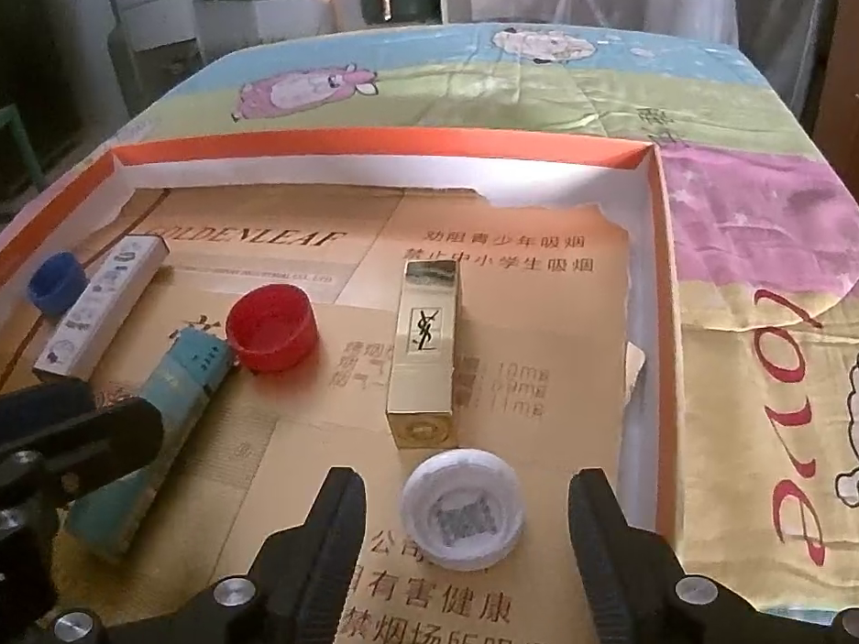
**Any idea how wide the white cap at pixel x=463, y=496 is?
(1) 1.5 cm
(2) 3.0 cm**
(2) 3.0 cm

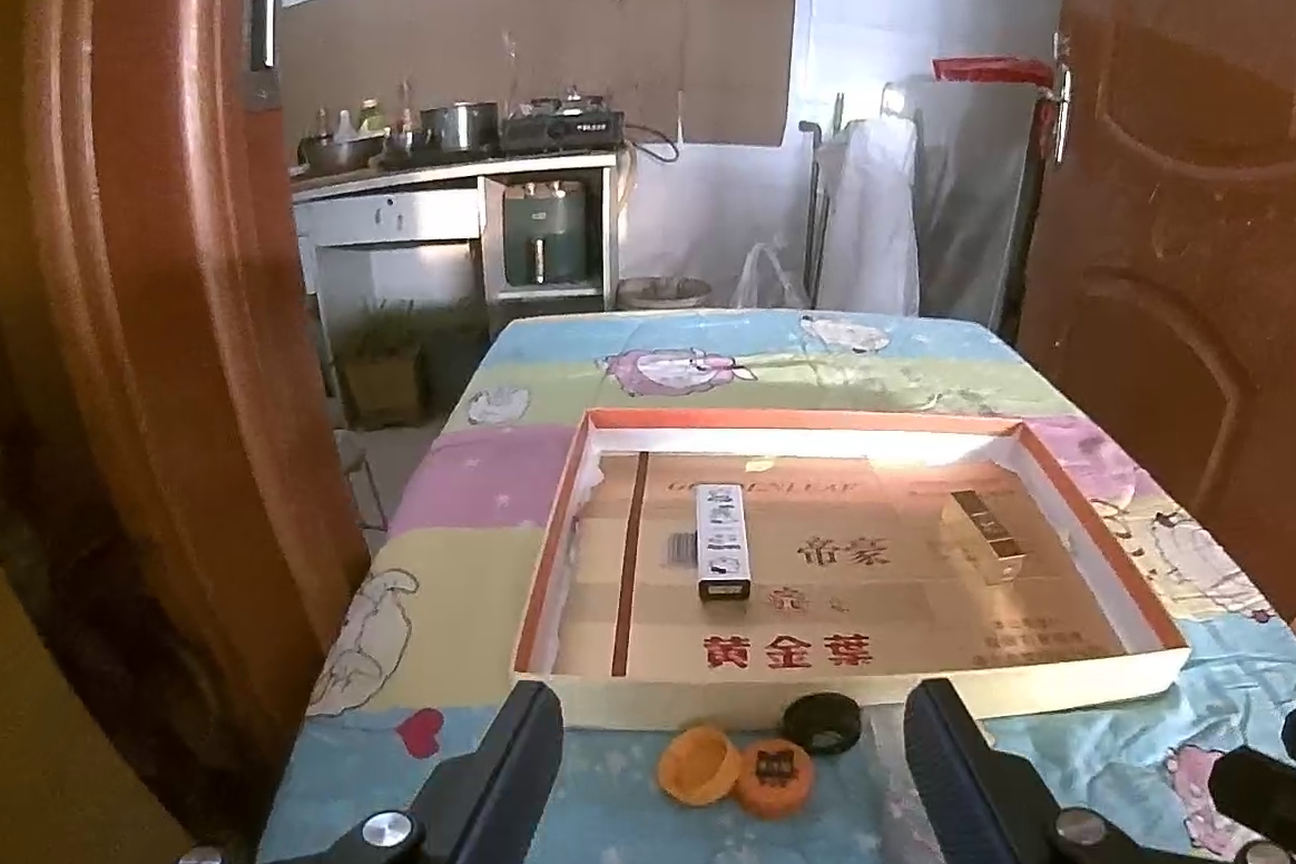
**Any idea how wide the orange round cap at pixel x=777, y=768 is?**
2.7 cm

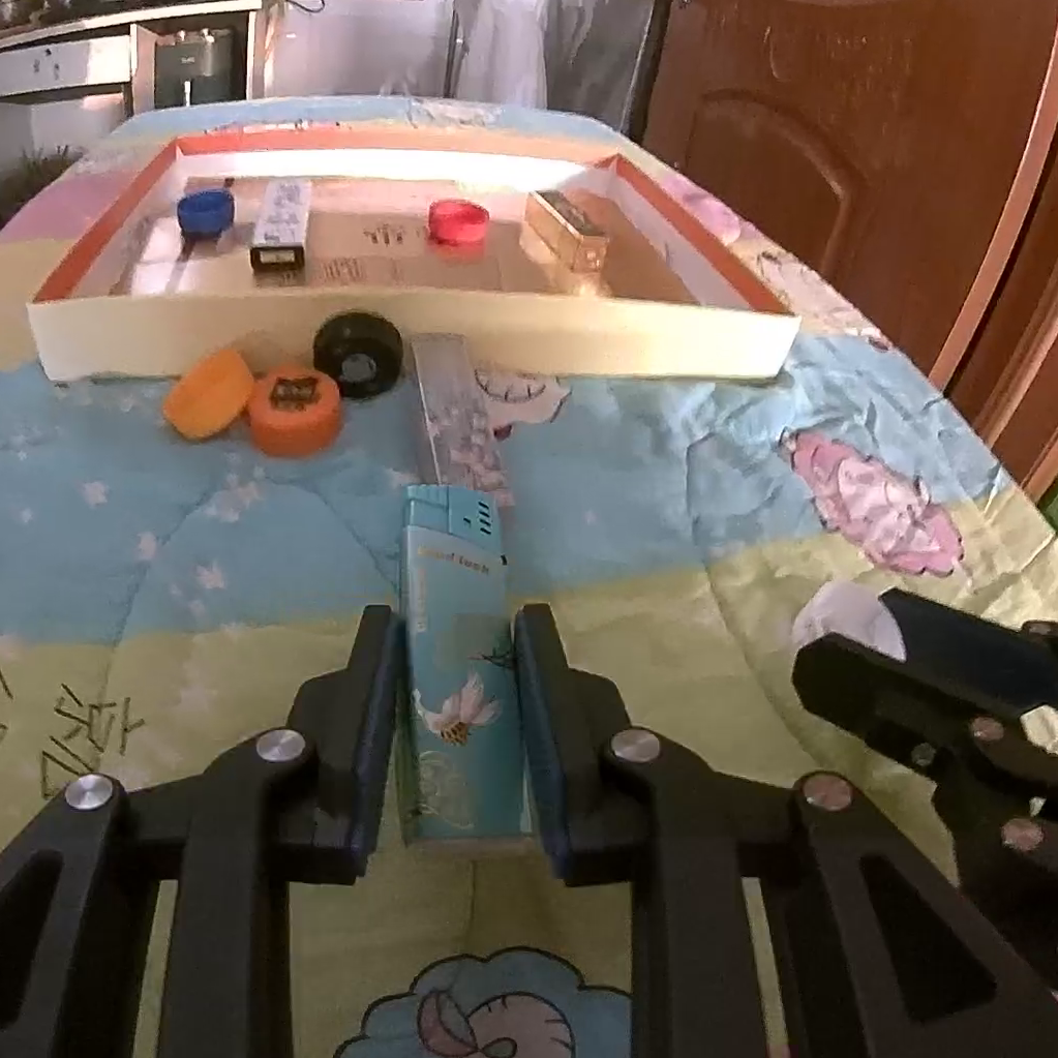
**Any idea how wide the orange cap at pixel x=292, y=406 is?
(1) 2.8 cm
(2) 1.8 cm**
(1) 2.8 cm

